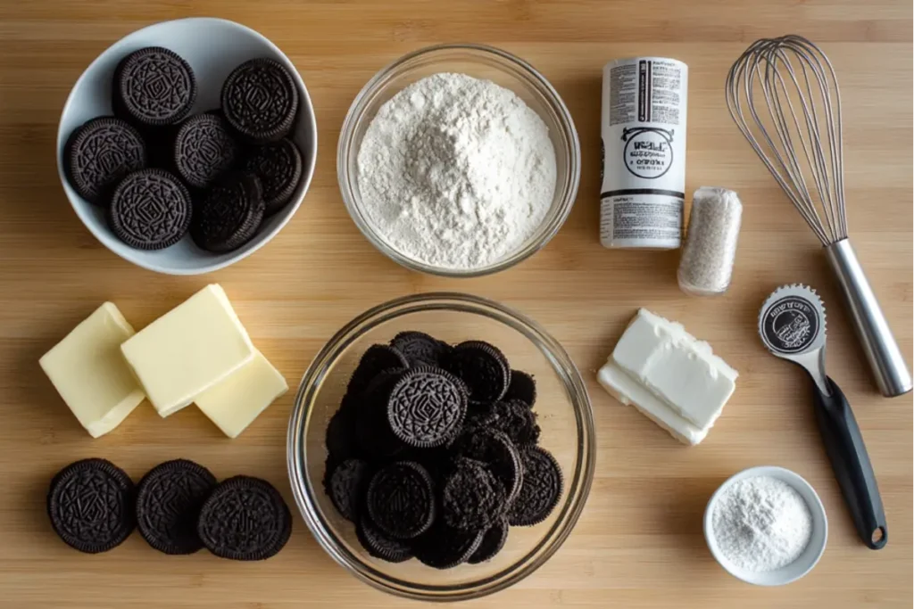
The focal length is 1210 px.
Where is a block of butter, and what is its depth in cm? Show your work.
Pixel: (669, 376)
Endpoints: (619, 340), (718, 415)
Size in the image = √((718 - 619)² + (415 - 340)²) = 124 px
Real size ≈ 6.7 cm
Depth = focal length · real size / size in the image = 1210 · 6.7 / 124 = 65.4 cm
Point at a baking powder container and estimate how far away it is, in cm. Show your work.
Pixel: (643, 152)
Endpoints: (640, 245), (647, 58)
Size in the image = √((647 - 640)² + (245 - 58)²) = 187 px
Real size ≈ 10.0 cm
Depth = focal length · real size / size in the image = 1210 · 10.0 / 187 = 64.7 cm
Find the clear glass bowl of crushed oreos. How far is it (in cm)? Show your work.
Pixel: (551, 422)
Endpoints: (302, 509), (578, 375)
Size in the image = √((578 - 302)² + (509 - 375)²) = 307 px
Real size ≈ 15.9 cm
Depth = focal length · real size / size in the image = 1210 · 15.9 / 307 = 62.7 cm
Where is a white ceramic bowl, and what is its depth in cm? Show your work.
Pixel: (211, 76)
Endpoints: (161, 271), (203, 17)
Size in the image = √((203 - 161)² + (271 - 17)²) = 257 px
Real size ≈ 13.6 cm
Depth = focal length · real size / size in the image = 1210 · 13.6 / 257 = 64.0 cm
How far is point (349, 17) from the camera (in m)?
0.670
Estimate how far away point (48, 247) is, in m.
0.669
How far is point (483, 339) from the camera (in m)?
0.635
